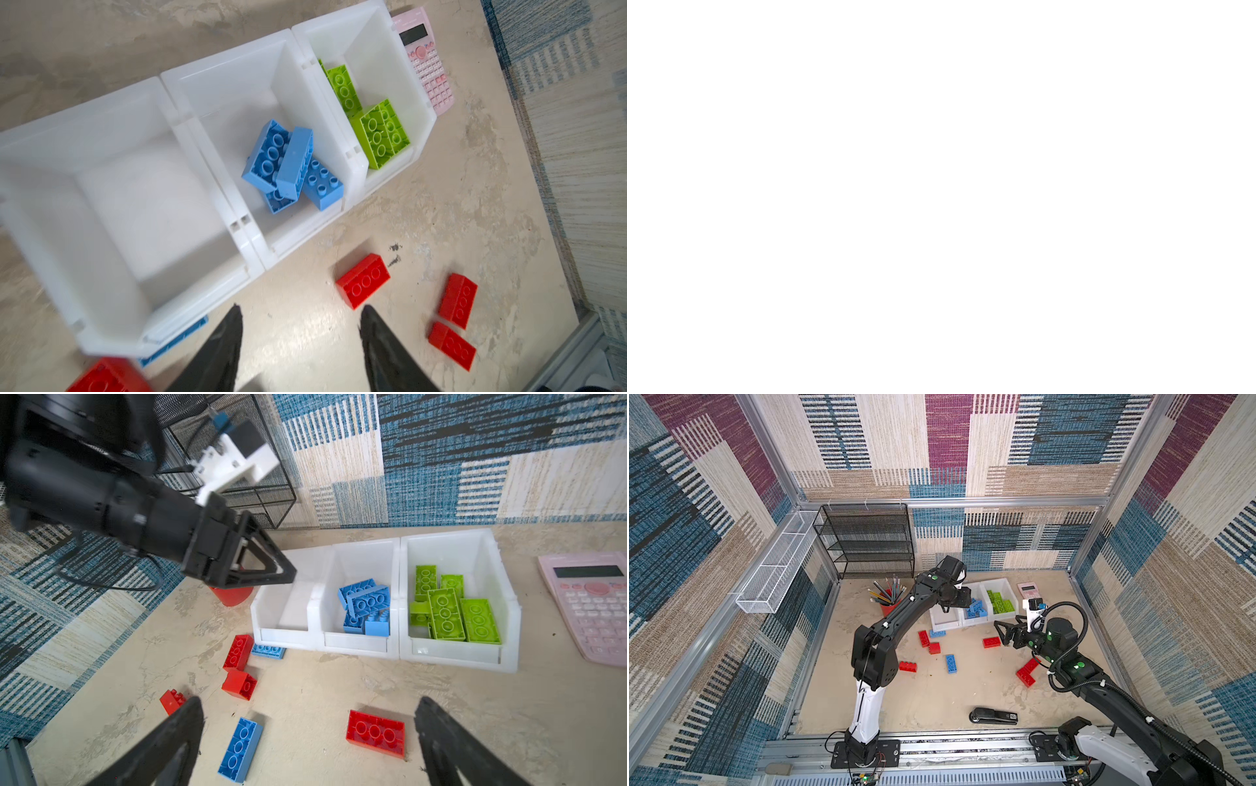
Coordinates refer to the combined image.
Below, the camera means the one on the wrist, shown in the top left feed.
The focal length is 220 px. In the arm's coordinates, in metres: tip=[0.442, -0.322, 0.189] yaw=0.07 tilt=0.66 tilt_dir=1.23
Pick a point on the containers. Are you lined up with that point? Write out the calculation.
Containers: pixel (221, 57)
Where the gripper would land, going straight down: (260, 264)
Offset right in the picture ≈ -0.041 m
Offset up in the picture ≈ 0.163 m
Picture right, in the arm's axes = (cos(yaw), sin(yaw)) = (cos(0.07), sin(0.07)) = (0.998, 0.070)
Picture up, in the arm's axes = (-sin(yaw), cos(yaw)) = (-0.070, 0.998)
Move = offset right × picture right + offset up × picture up = -0.041 × (0.998, 0.070) + 0.163 × (-0.070, 0.998) = (-0.052, 0.160) m
Target = tip + move = (0.442, -0.322) + (-0.052, 0.160) = (0.390, -0.162) m
Length of the move = √((-0.052)² + 0.160²) = 0.168 m
Lined up (within 0.02 m)? 0.168 ≥ 0.02, so no
